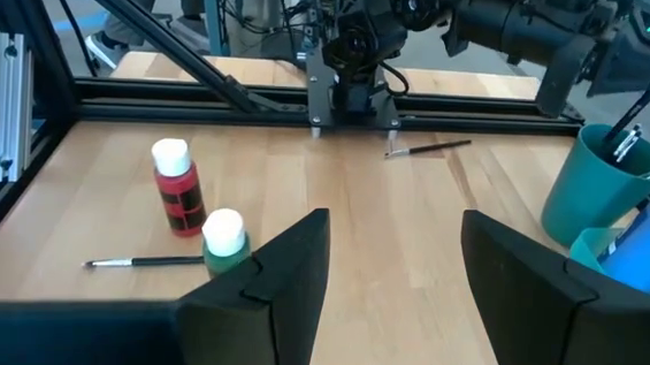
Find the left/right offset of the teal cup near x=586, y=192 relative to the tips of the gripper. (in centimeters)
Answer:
The lateral move that lines the hand up with the teal cup near x=586, y=192 is 20.8 centimeters right.
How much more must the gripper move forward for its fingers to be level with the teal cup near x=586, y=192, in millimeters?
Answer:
Looking down the gripper's axis, the fingertips are behind the teal cup near x=586, y=192 by 238 millimeters.
